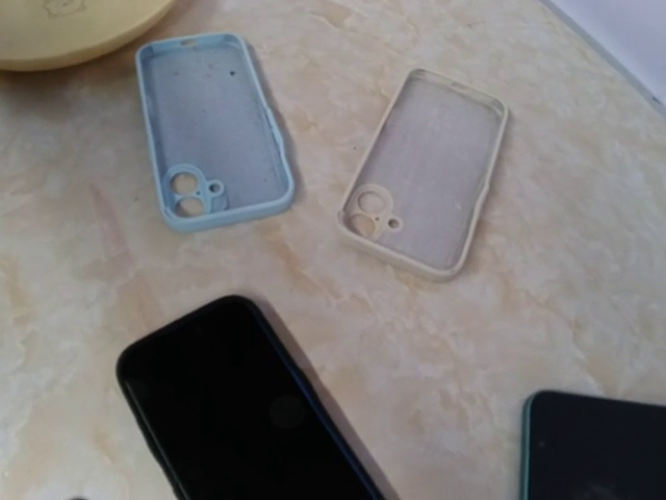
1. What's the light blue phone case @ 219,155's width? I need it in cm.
7.8 centimetres
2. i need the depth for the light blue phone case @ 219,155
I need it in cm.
30.9 centimetres
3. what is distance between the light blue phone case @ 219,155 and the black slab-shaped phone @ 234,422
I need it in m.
0.156 metres
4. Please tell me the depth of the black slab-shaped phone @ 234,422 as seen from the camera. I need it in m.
0.230 metres
